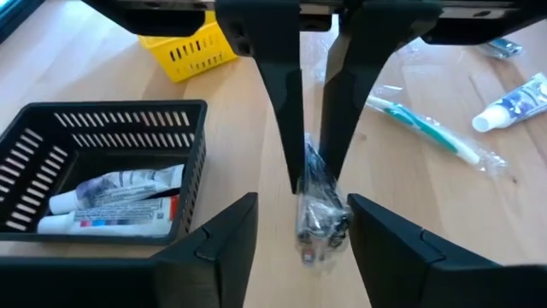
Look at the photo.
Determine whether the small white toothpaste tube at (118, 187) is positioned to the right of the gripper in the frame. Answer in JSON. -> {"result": false}
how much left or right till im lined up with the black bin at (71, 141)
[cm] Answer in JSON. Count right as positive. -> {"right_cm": -19.7}
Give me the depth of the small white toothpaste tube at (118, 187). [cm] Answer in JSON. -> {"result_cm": 21.5}
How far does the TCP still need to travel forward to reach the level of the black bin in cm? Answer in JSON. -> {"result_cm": 14.2}
